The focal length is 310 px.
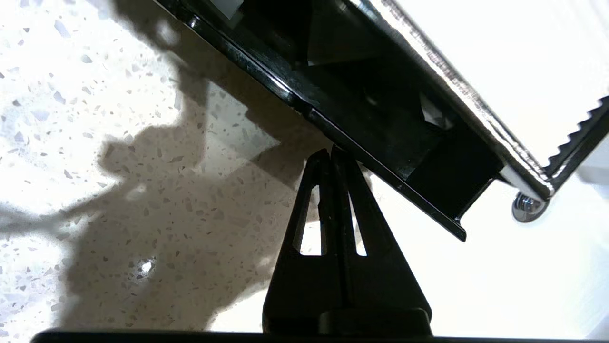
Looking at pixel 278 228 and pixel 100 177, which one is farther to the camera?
pixel 278 228

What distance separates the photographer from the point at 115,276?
0.157 meters

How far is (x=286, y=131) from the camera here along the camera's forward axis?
0.510 feet

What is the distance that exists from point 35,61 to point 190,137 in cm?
6.4

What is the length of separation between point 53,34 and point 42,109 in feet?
0.100

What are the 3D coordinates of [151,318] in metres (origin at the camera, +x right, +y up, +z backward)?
(-0.084, -0.079, -0.168)

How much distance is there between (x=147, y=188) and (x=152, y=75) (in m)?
0.052

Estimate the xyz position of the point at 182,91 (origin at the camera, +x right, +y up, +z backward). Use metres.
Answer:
(-0.055, 0.037, -0.138)

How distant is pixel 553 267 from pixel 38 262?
0.542 m

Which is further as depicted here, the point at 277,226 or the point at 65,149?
the point at 277,226

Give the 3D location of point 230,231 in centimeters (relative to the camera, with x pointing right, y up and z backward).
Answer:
(-4.0, -3.0, -16.5)

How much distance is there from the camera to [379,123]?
13.8cm

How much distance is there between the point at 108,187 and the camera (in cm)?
14.4

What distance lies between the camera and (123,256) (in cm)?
15.5

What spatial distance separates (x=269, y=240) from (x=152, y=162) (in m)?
0.072

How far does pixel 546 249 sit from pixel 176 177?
0.471 meters

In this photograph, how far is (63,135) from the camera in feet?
0.434

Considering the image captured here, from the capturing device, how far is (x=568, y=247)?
41.7cm

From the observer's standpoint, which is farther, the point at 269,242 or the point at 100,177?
the point at 269,242

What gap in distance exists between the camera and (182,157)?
0.484 ft

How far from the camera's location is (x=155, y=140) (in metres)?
0.142
